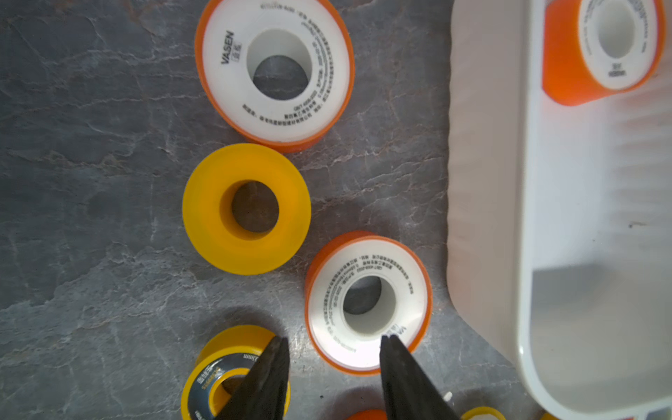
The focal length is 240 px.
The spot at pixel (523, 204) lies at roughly 91 mm from the camera.
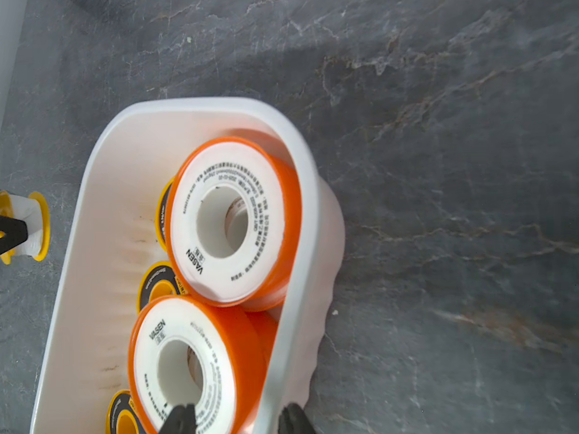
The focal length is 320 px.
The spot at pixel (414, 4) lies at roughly 173 mm from the camera.
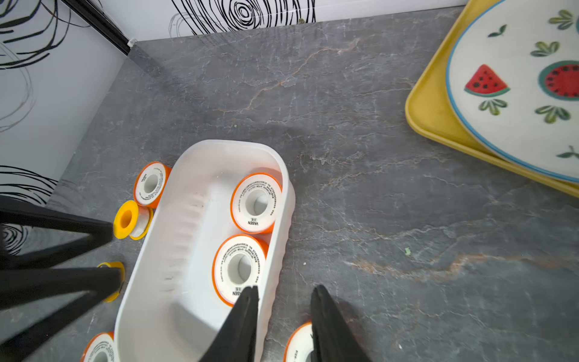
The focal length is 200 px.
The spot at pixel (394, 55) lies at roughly 269 mm from the camera.
